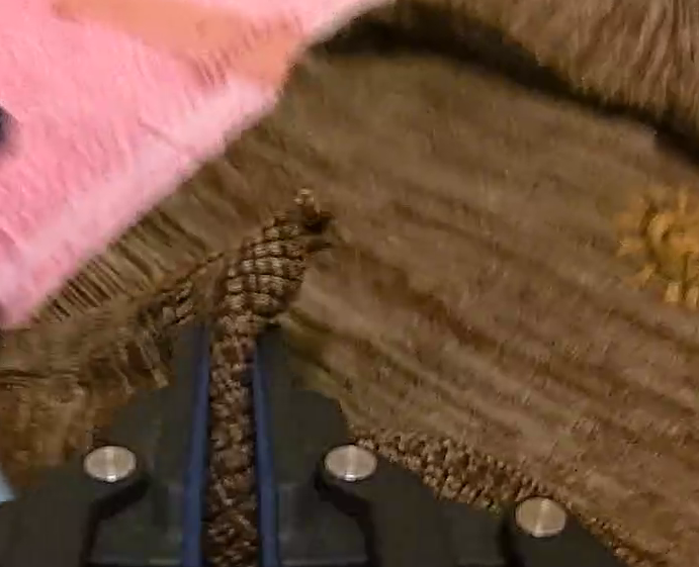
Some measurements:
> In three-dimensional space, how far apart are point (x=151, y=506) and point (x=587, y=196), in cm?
~16.1 cm
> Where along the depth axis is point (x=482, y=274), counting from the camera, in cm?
Point (x=482, y=274) sits about 17.2 cm away.
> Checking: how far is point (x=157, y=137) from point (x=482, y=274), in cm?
I get 13.1 cm.
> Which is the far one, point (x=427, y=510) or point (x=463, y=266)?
Point (x=463, y=266) is further away.
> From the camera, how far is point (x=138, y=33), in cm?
Somewhere near 27.1 cm.
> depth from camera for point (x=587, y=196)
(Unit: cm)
Around 18.7 cm.
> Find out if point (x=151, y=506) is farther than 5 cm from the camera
Yes
